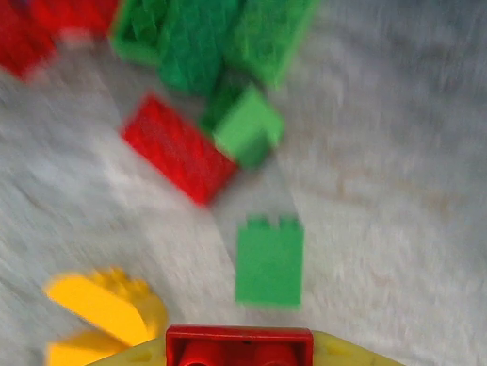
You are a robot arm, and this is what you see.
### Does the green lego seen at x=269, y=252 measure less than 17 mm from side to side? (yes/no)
No

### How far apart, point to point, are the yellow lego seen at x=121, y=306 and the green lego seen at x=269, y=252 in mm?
81 mm

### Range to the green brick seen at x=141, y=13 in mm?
204 mm

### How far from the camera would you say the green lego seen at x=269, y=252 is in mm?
174 mm

